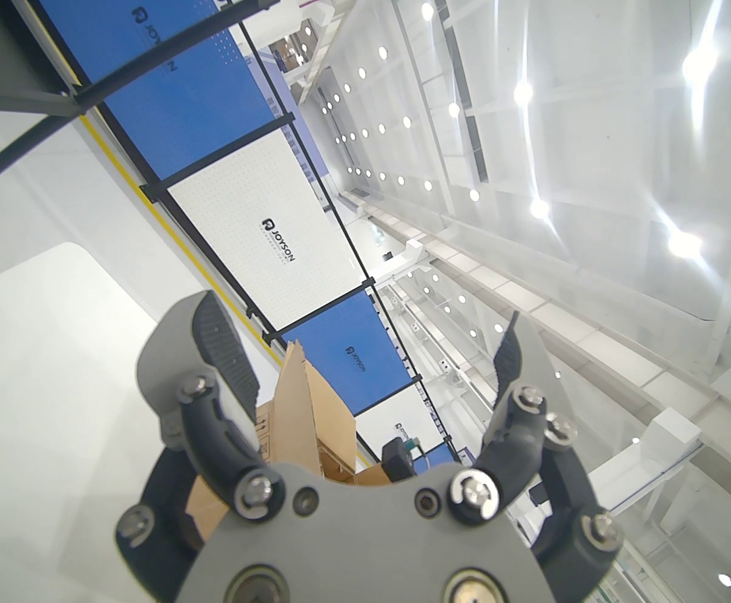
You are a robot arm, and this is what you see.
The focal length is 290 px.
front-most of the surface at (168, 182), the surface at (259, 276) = The surface at (168, 182)
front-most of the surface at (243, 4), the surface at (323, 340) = The surface at (243, 4)
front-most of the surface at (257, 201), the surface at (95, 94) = The surface at (95, 94)
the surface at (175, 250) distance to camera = 7 ft
